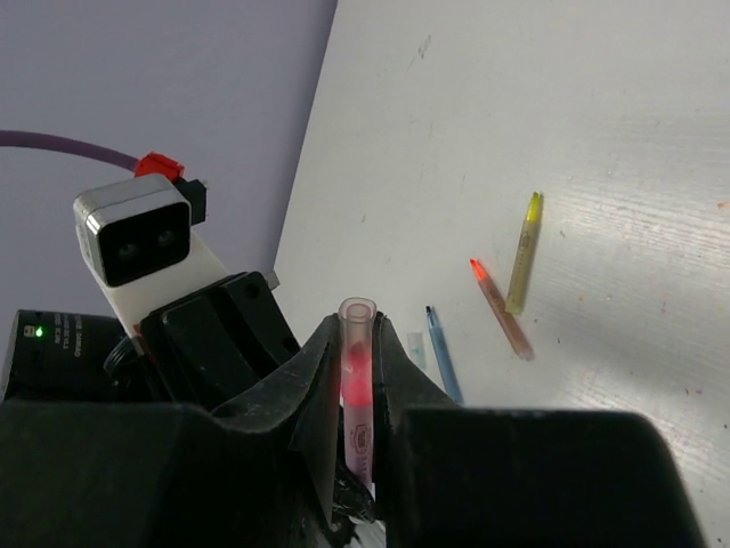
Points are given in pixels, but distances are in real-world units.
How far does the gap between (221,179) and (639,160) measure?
1.936 ft

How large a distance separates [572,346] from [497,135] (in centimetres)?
20.9

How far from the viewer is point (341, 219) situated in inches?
24.81

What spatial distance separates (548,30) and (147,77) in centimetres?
52.3

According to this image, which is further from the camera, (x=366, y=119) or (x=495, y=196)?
(x=366, y=119)

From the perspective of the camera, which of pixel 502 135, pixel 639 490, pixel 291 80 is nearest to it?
pixel 639 490

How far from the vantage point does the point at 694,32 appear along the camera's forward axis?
0.307m

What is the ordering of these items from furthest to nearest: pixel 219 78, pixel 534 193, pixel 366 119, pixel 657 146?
1. pixel 219 78
2. pixel 366 119
3. pixel 534 193
4. pixel 657 146

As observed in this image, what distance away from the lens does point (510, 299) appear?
394mm

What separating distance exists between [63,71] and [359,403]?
0.639 metres

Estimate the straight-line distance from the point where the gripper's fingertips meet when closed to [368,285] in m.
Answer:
0.415

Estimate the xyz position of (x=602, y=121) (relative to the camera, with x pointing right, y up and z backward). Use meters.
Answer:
(0.180, 0.118, -0.351)

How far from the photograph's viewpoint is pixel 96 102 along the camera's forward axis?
0.594m

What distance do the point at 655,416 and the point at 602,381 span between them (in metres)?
0.040

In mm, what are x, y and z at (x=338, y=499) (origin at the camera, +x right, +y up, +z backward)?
(-15, -94, -184)

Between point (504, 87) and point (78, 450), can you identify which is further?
point (504, 87)

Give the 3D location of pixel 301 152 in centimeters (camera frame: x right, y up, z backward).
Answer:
(-12.0, 19.7, -74.3)

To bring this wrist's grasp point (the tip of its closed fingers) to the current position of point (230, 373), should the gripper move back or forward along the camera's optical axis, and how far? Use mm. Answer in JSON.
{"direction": "forward", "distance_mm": 51}

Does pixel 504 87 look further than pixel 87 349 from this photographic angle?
Yes

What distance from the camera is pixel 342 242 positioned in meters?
0.622

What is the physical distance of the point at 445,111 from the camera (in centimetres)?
49.0

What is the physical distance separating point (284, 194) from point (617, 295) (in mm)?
586

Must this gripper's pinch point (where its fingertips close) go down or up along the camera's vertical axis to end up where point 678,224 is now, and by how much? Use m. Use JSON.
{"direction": "up", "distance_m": 0.051}

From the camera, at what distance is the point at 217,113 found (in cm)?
68.4

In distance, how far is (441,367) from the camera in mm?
446

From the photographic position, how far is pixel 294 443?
64 millimetres

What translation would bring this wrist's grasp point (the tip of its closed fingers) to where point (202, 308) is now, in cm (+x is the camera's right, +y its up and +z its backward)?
(-7.5, 0.1, -6.0)
